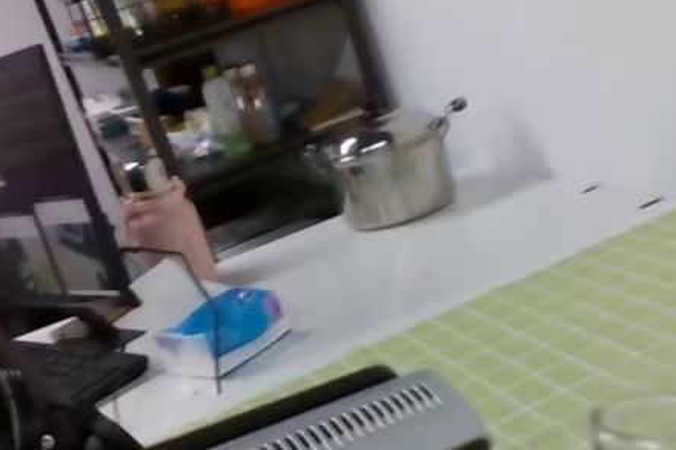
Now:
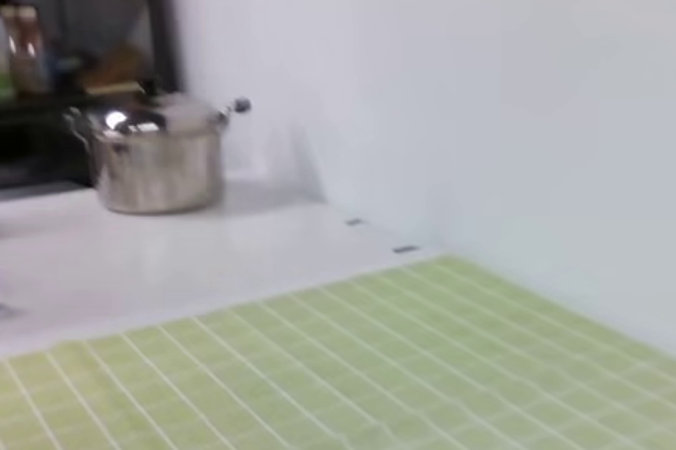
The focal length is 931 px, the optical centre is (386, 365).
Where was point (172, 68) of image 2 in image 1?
[382, 88]
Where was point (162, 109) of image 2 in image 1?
[385, 127]
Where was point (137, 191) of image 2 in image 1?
[378, 207]
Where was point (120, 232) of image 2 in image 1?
[371, 247]
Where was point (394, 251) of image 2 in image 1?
[640, 207]
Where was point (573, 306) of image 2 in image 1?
out of view
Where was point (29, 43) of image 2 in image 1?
[255, 97]
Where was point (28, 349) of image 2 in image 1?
[326, 361]
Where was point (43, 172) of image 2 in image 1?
[282, 214]
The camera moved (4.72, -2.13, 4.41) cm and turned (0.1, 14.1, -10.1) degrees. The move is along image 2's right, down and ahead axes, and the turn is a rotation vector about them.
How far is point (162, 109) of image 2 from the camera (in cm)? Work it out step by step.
Same point in image 1: (385, 127)
Lens distortion: small
With the camera's turn undone = (385, 127) rotated by (-0.1, -14.1, 10.1) degrees = (196, 106)
Parallax in x = 196 − 162 = 34 px
Pixels from centre = 196 − 386 = -190 px
Depth = (focal length × move right − pixels from centre × move ahead) / parallax = (931 × 4.72 − (-190) × 4.41) / 34 = (4394.32 − (-837.9)) / 34 = 5232.22 / 34 = 153.9 cm
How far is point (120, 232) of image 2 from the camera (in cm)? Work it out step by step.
Same point in image 1: (371, 247)
Lens distortion: small
With the camera's turn undone = (371, 247) rotated by (-0.1, -14.1, 10.1) degrees = (159, 223)
Parallax in x = 159 − 120 = 39 px
Pixels from centre = 159 − 386 = -227 px
Depth = (focal length × move right − pixels from centre × move ahead) / parallax = (931 × 4.72 − (-227) × 4.41) / 39 = (4394.32 − (-1001.07)) / 39 = 5395.39 / 39 = 138.3 cm
